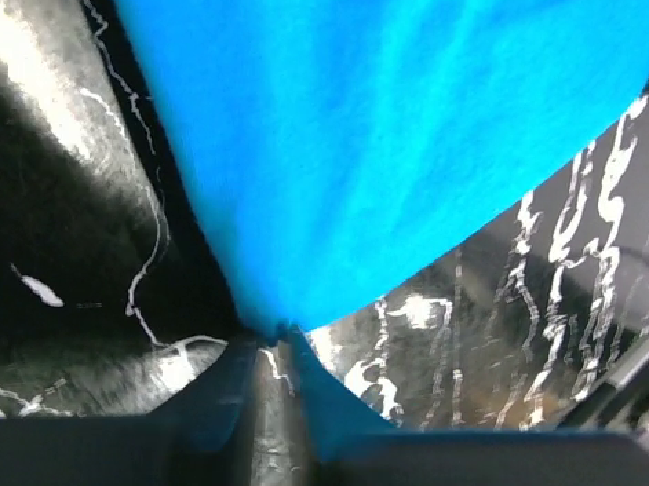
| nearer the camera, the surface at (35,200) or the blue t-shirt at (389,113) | the surface at (35,200) |
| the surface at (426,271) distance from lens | 7.8 inches |
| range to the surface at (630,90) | 8.3 inches |
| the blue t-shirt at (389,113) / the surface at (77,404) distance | 4.1 inches |
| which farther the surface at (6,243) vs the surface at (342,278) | the surface at (342,278) |
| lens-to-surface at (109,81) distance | 3.9 inches |
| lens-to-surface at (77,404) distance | 4.8 inches |
